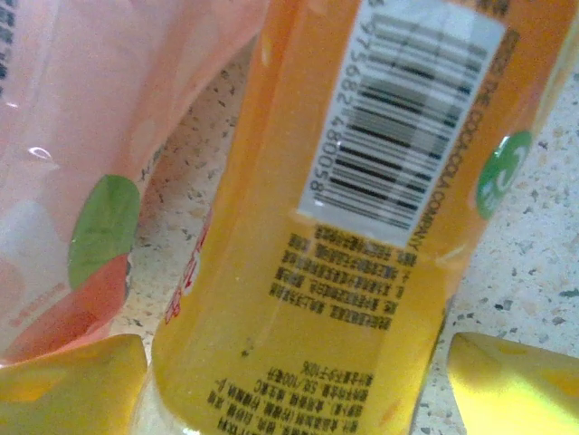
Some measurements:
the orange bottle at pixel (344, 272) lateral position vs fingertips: right: 0.006 m
